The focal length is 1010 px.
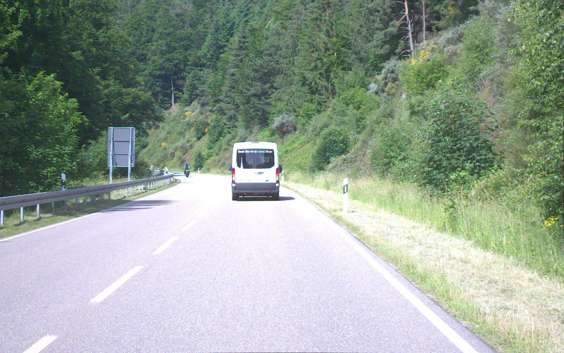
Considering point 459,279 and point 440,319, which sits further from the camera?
point 459,279

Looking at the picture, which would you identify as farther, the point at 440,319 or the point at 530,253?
the point at 530,253

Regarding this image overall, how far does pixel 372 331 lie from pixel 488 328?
1135 millimetres

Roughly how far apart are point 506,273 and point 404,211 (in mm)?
15640

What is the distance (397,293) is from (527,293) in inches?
59.9

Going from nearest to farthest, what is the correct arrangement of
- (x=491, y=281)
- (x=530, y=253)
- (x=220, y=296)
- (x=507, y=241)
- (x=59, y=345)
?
(x=59, y=345) < (x=220, y=296) < (x=491, y=281) < (x=530, y=253) < (x=507, y=241)

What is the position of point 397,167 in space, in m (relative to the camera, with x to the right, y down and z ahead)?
(5.76, -0.27, 49.19)

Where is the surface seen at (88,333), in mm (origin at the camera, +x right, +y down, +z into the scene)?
(-1726, 1432, 9074)

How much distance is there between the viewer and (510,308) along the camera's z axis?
10.1 m

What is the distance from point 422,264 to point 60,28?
6332 centimetres

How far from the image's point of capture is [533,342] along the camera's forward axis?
27.8ft

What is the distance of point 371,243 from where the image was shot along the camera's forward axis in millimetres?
19416

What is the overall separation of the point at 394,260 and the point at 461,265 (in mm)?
1641

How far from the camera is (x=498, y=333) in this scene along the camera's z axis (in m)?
9.07

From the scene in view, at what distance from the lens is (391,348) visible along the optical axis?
849cm

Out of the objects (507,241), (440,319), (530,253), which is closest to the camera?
(440,319)

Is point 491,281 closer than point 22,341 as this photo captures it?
No

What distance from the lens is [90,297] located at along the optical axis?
11382 mm

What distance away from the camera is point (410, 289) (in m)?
12.3

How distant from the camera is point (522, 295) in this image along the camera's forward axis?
449 inches

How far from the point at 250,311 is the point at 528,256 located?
6.36 meters

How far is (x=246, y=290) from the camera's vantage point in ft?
39.8

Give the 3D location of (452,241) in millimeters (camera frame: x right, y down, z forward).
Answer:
(3346, 1311, 19522)
